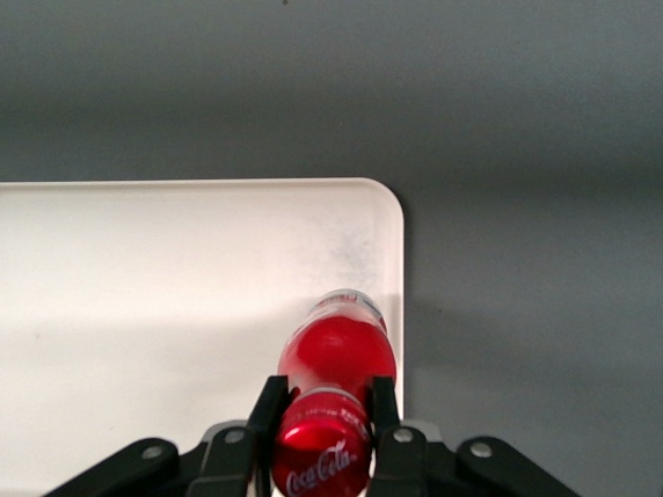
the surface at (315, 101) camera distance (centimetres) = 36.3
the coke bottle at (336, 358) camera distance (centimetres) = 15.6
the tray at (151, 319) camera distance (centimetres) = 37.5
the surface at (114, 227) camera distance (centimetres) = 38.0
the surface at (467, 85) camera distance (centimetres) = 35.0
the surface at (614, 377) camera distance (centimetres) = 33.4
